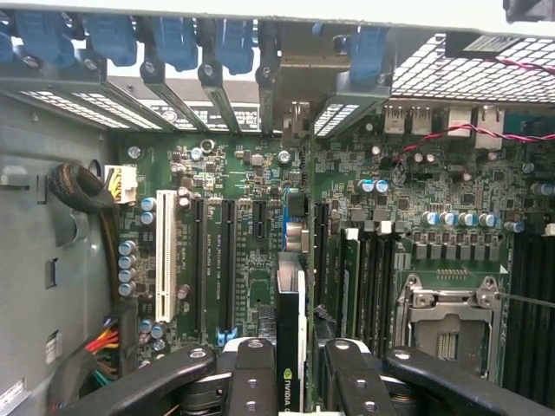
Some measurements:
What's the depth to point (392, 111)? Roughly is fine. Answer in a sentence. The photo places point (392, 111) at a depth of 214 millimetres.
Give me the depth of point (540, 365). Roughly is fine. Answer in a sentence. The camera sees point (540, 365) at a depth of 244 millimetres.
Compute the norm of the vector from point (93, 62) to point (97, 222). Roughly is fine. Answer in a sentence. The actual distance between point (93, 62) and point (97, 222) is close to 125 millimetres.
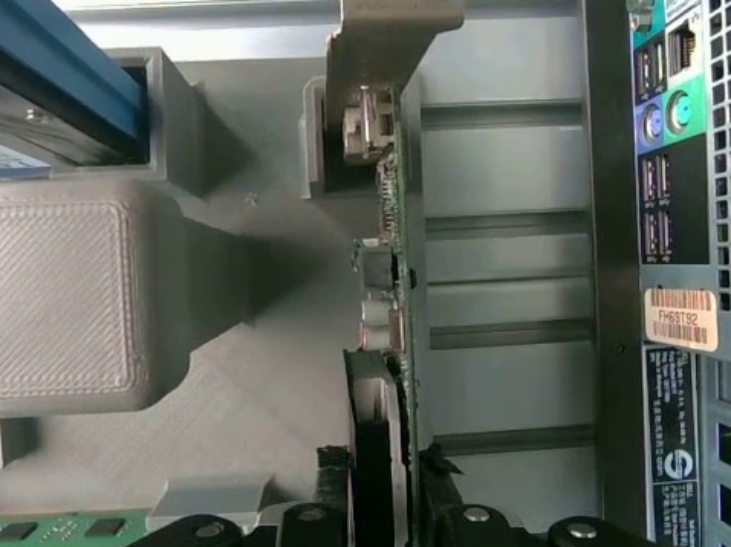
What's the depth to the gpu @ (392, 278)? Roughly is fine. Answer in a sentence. The photo places the gpu @ (392, 278) at a depth of 139 millimetres.
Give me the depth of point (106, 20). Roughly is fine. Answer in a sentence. The camera sees point (106, 20) at a depth of 213 millimetres.
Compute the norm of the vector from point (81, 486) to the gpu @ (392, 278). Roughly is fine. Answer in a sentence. The actual distance between point (81, 486) and the gpu @ (392, 278) is close to 147 millimetres.
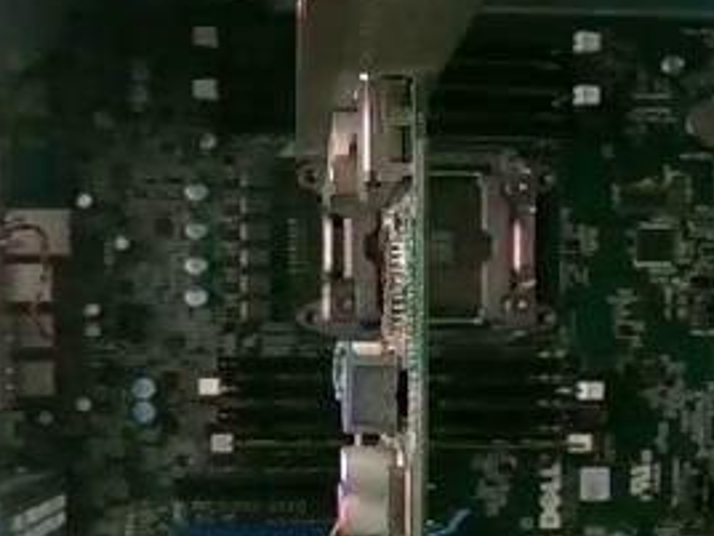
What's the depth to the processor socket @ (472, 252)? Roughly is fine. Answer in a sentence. The photo places the processor socket @ (472, 252) at a depth of 425 millimetres.
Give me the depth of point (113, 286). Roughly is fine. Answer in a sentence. The camera sees point (113, 286) at a depth of 415 millimetres.
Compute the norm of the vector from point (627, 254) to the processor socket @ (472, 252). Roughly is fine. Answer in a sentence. The actual distance between point (627, 254) and the processor socket @ (472, 252) is close to 63 millimetres.
